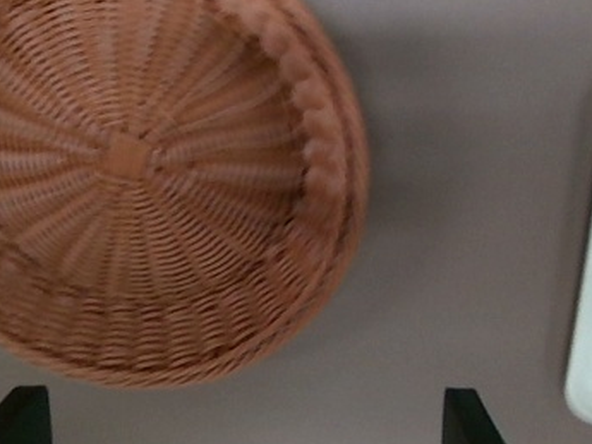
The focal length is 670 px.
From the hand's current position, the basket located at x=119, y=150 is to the left.
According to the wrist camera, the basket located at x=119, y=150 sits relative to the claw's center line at 30 millimetres up.
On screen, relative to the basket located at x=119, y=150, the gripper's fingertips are lower.
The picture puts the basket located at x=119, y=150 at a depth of 427 millimetres.
